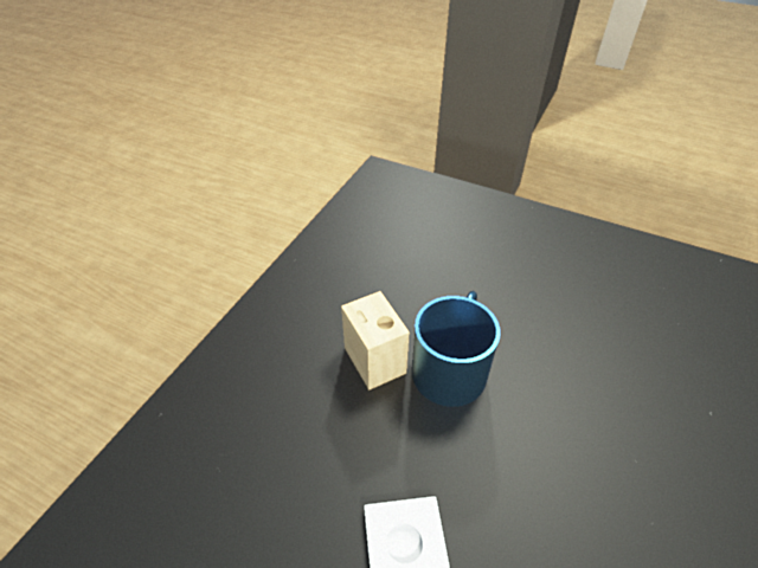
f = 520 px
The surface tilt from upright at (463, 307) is 0 degrees.
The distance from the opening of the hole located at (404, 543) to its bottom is 0.8 centimetres.
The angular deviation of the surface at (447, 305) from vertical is 0 degrees.
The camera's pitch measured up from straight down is 43 degrees.
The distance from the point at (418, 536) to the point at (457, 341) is 22.3 centimetres.
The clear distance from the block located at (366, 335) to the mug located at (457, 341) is 0.6 centimetres.
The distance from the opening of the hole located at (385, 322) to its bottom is 1.1 centimetres.
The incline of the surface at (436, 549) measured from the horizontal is 0 degrees.
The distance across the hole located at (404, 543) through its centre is 3.3 centimetres.
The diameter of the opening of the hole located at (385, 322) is 1.9 centimetres.
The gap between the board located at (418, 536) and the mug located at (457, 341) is 10.4 centimetres.
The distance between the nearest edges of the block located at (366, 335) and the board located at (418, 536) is 13.0 centimetres.
